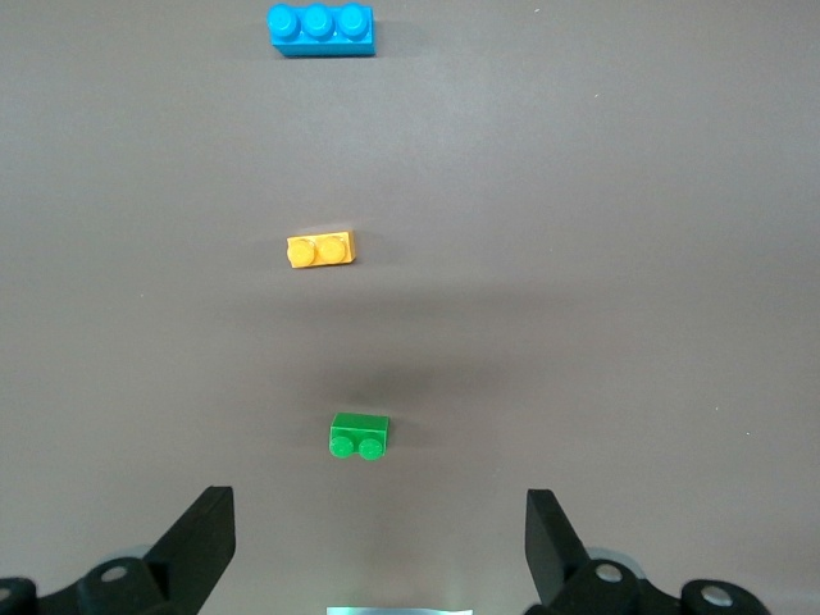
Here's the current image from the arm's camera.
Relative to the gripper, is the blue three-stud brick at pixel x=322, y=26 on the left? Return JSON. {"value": true}
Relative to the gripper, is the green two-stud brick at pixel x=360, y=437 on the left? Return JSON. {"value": true}
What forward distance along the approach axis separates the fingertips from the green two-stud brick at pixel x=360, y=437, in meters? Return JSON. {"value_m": 0.379}
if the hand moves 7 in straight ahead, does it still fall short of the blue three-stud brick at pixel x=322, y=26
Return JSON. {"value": true}
